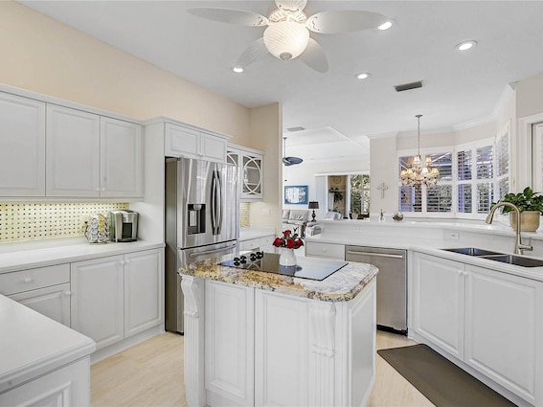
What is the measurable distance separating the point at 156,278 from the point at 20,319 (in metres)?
1.98

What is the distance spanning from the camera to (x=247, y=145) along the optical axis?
490 cm

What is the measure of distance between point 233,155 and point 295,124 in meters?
2.14

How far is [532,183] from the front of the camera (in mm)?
3427

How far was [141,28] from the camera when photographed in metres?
2.69

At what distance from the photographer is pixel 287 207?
1167cm

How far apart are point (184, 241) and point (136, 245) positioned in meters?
0.44

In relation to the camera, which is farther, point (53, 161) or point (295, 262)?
point (53, 161)

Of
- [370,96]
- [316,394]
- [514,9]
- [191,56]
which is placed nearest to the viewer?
[316,394]

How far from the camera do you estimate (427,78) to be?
3645mm

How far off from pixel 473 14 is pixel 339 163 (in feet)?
27.3

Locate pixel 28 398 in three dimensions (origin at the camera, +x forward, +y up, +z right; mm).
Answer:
(783, -509, -633)

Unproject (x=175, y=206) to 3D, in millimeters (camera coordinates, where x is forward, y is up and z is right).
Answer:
(2997, -30, -961)

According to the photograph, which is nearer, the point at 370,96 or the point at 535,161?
the point at 535,161

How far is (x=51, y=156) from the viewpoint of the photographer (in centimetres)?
242

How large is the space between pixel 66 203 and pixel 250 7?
2.33 m

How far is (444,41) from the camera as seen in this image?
2.80 meters

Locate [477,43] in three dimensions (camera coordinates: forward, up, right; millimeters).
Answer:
(2821, 1542, 1990)

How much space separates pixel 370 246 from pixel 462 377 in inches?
50.1

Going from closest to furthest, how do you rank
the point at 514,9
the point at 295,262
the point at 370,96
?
the point at 295,262 < the point at 514,9 < the point at 370,96

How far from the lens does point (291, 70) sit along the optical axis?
348 cm

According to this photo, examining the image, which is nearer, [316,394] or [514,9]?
[316,394]

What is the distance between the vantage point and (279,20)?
6.22ft
